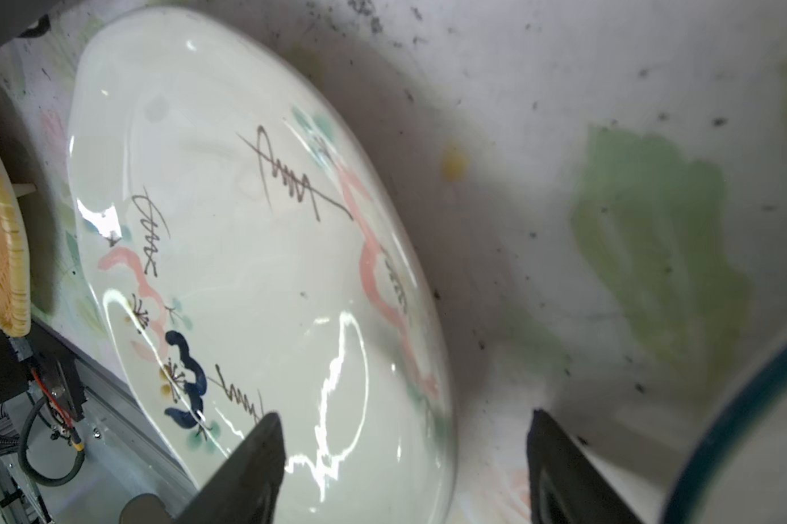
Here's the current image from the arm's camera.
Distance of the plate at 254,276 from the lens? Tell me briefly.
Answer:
The plate at 254,276 is at a depth of 0.139m.
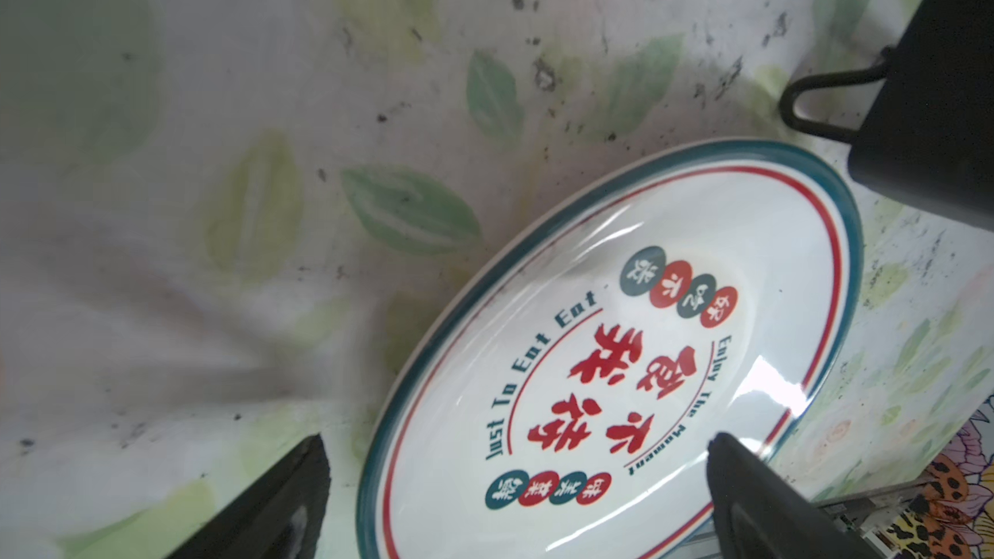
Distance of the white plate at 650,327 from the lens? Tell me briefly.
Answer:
The white plate is at a depth of 0.140m.
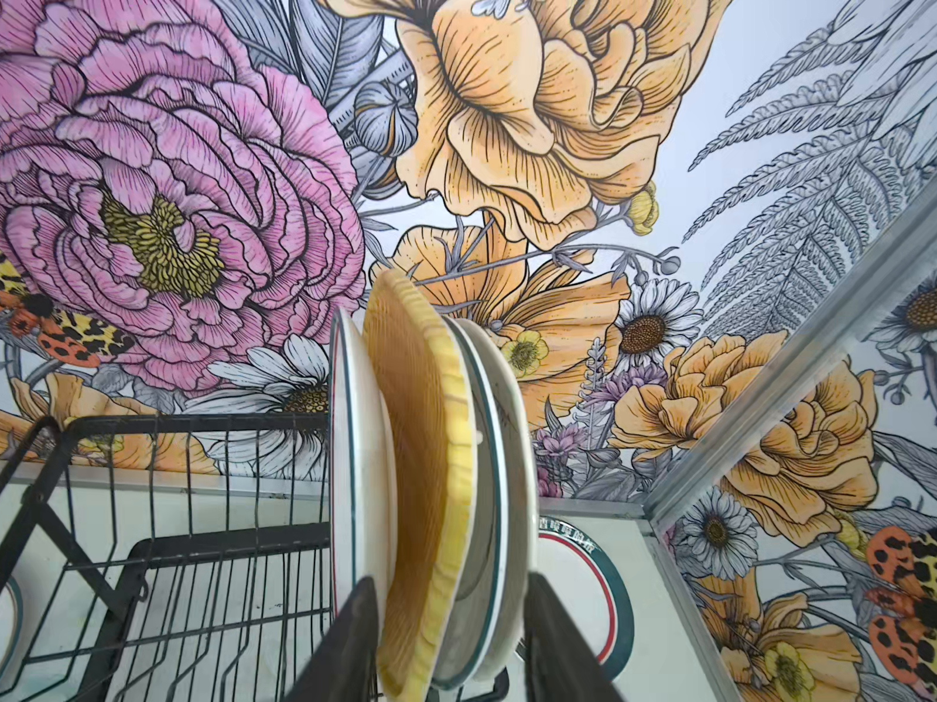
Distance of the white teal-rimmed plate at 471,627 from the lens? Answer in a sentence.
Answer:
The white teal-rimmed plate at 471,627 is at a depth of 0.171m.
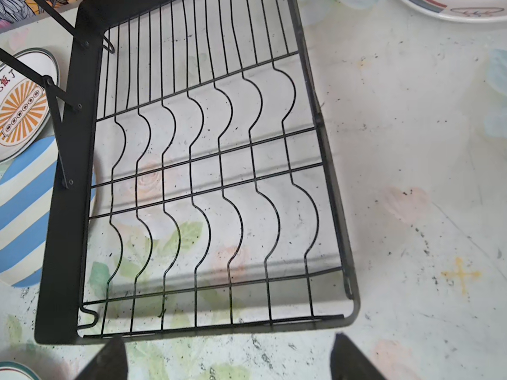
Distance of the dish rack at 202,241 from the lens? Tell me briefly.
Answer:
The dish rack is at a depth of 0.311m.
